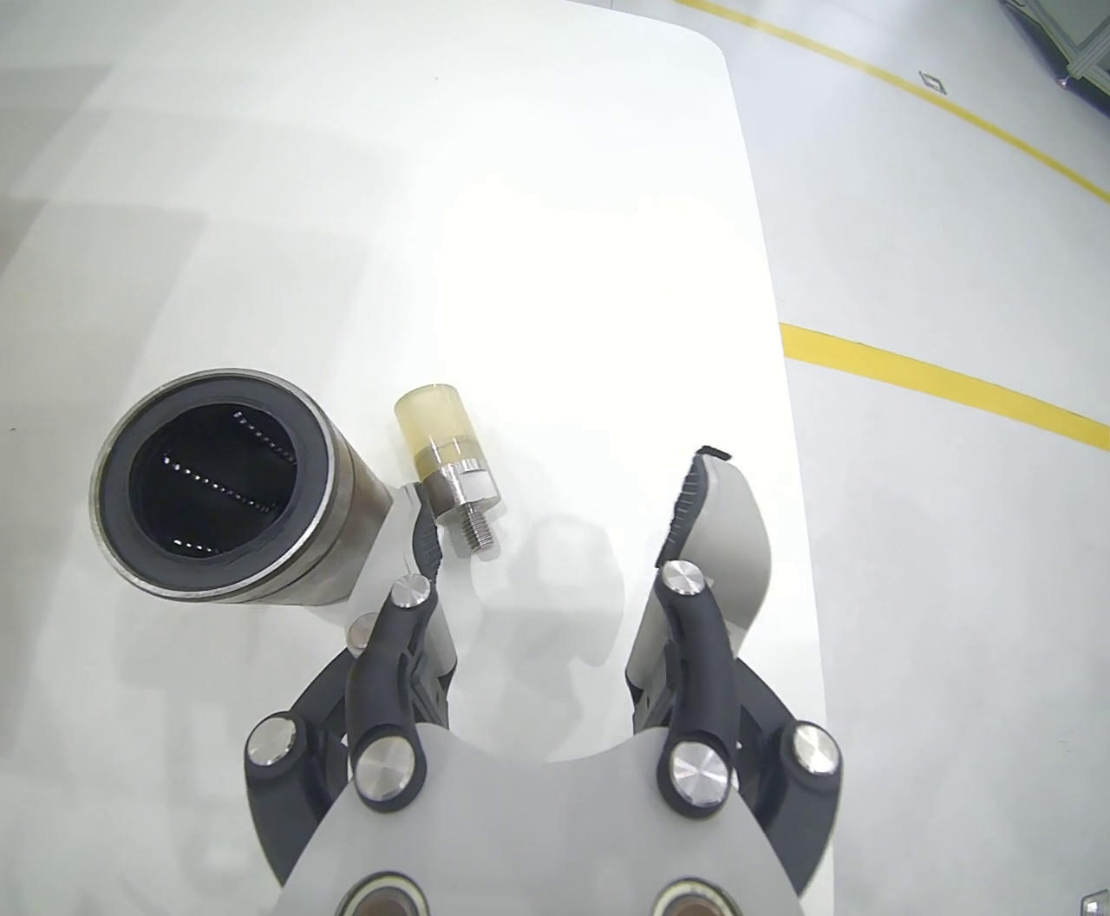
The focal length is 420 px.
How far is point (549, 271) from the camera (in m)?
0.202
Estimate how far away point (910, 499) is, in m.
0.958
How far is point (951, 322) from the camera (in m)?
1.175
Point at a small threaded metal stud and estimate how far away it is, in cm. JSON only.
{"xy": [446, 460], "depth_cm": 15.0}
